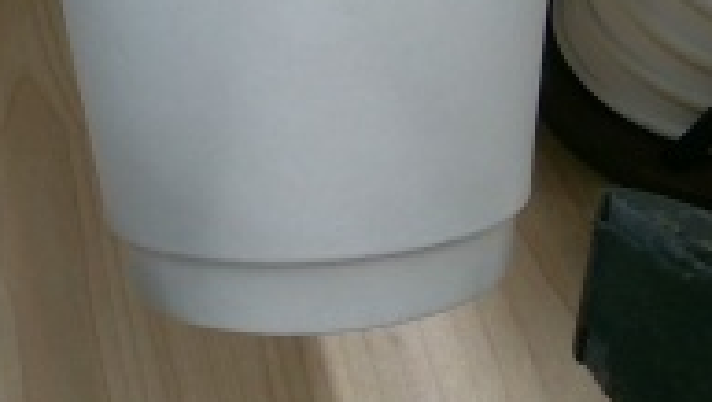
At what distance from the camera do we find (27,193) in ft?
0.682

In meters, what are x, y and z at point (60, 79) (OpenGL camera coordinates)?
(-0.087, 0.036, -0.227)

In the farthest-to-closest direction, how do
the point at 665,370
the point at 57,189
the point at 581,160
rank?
the point at 581,160 → the point at 57,189 → the point at 665,370

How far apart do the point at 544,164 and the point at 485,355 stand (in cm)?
5.8

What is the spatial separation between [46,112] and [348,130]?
15.1cm

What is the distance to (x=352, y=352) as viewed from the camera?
0.199 m

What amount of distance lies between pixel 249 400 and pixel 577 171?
0.107 meters

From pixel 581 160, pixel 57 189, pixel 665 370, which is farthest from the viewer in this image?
pixel 581 160

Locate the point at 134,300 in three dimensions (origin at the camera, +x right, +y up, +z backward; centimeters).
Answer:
(-5.6, -2.5, -19.8)

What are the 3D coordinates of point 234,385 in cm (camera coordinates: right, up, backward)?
(-2.9, -4.4, -19.1)

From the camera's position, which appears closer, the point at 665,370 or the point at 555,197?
the point at 665,370

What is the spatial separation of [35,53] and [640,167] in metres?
0.171

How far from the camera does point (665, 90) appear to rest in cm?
20.7

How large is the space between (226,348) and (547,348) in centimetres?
7.7

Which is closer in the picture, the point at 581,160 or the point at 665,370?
the point at 665,370

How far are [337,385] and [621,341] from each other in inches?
4.32

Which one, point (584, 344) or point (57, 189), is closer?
point (584, 344)

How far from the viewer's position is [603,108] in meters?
0.225

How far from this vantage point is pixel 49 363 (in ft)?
0.616

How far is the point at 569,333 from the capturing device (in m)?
0.207

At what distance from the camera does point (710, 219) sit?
0.305 ft

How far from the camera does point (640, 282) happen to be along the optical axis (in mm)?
90

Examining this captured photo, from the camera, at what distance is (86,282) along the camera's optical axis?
0.198 meters
